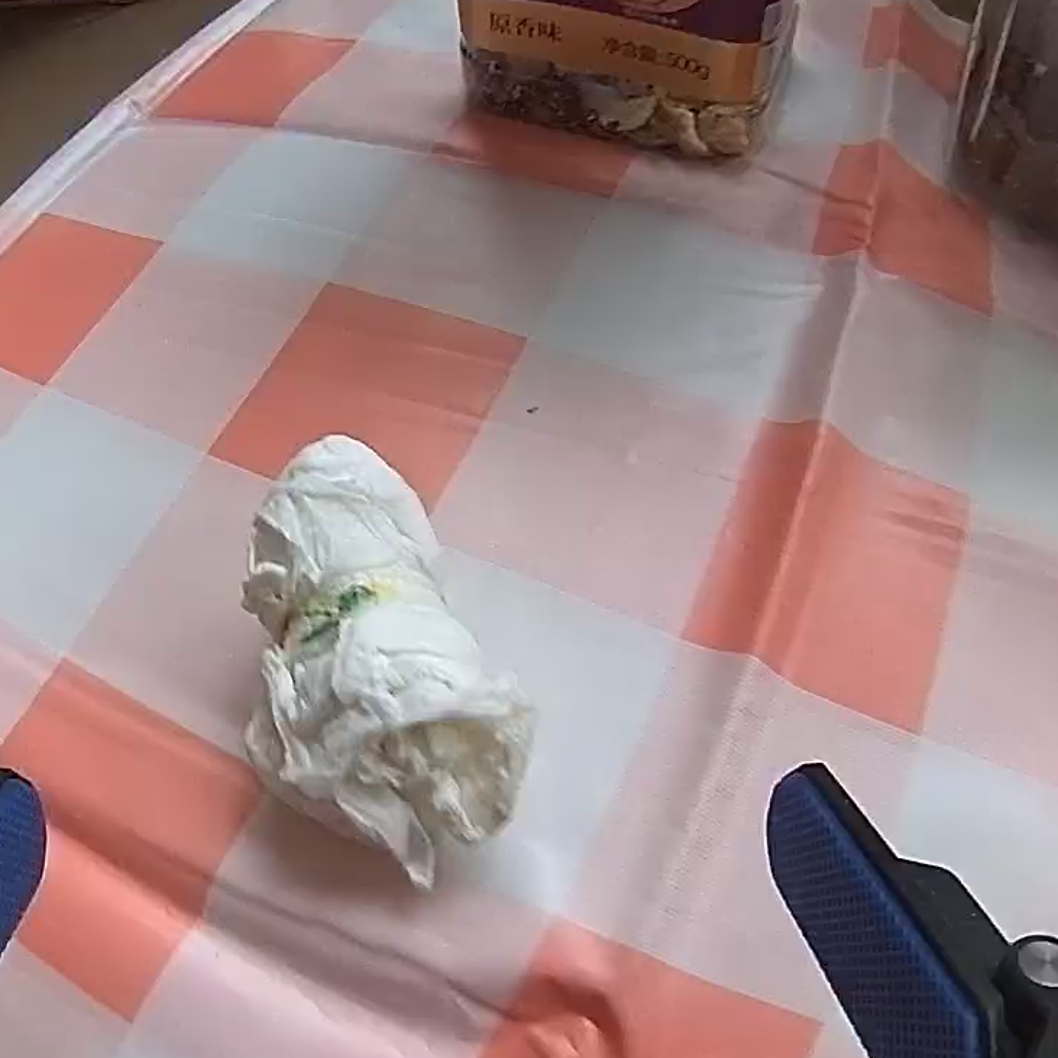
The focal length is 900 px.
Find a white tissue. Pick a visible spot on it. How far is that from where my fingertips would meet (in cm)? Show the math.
Where the fingertips would meet: at (419, 778), depth ≈ 12.9 cm
White tissue: at (382, 725), depth ≈ 12.7 cm
Forward = object depth - fingertip depth = 12.7 - 12.9 = -0.2 cm
Right of the fingertips ≈ -0.5 cm
Down from the fingertips ≈ -0.8 cm
Straight-line distance = √(forward² + right² + down²) = √((-0.2)² + (-0.5)² + (-0.8)²) = 1.0 cm
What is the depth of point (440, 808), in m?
0.135
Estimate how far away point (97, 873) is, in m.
0.154
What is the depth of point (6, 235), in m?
0.257
